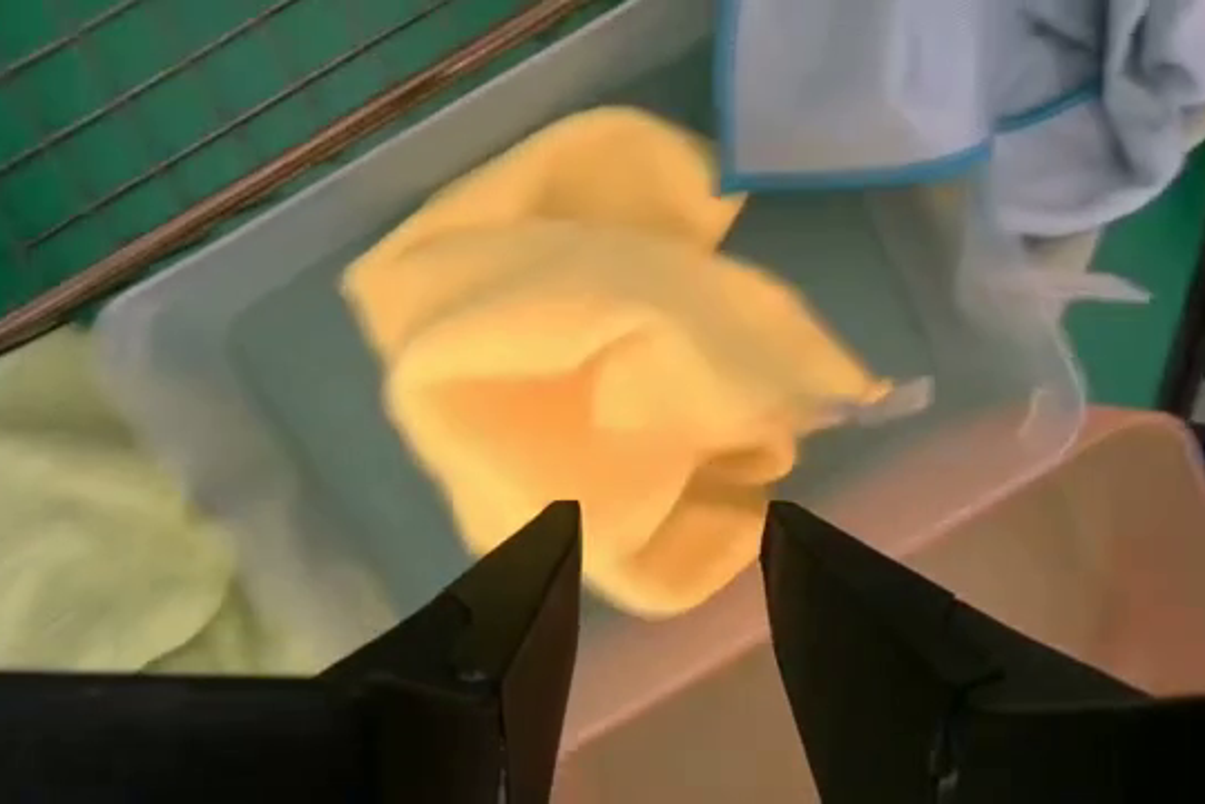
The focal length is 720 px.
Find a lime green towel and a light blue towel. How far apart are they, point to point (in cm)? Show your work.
Lime green towel: at (79, 579), depth ≈ 24.9 cm
Light blue towel: at (878, 90), depth ≈ 20.4 cm
Difference in the image plane ≈ 30.0 cm
Depth difference = 24.9 − 20.4 = 4.5 cm
Straight-line distance = √(difference in the image plane² + depth difference²) = √(30.0² + 4.5²) = 30.3 cm
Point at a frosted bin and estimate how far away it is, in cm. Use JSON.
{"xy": [237, 360], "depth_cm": 26.8}
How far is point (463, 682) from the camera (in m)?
0.057
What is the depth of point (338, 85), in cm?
25.9
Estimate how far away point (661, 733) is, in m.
0.300
